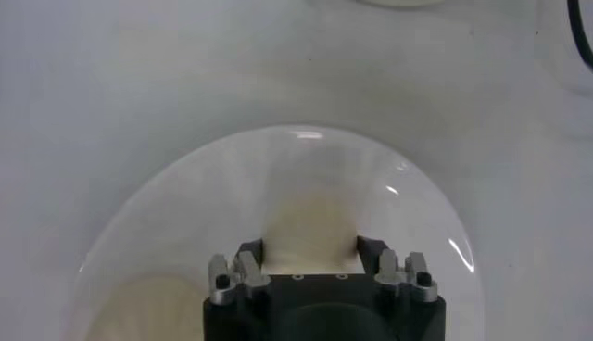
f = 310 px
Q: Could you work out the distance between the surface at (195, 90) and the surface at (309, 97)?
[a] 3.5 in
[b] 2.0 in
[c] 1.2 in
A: [a] 3.5 in
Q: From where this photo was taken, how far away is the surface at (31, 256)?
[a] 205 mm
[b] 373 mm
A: [a] 205 mm
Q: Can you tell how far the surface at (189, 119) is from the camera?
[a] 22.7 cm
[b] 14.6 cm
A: [a] 22.7 cm
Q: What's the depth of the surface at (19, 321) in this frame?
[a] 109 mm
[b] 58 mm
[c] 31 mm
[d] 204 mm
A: [d] 204 mm
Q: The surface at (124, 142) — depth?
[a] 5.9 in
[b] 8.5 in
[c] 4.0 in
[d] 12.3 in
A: [b] 8.5 in
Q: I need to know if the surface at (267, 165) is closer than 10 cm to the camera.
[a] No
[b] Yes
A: [a] No
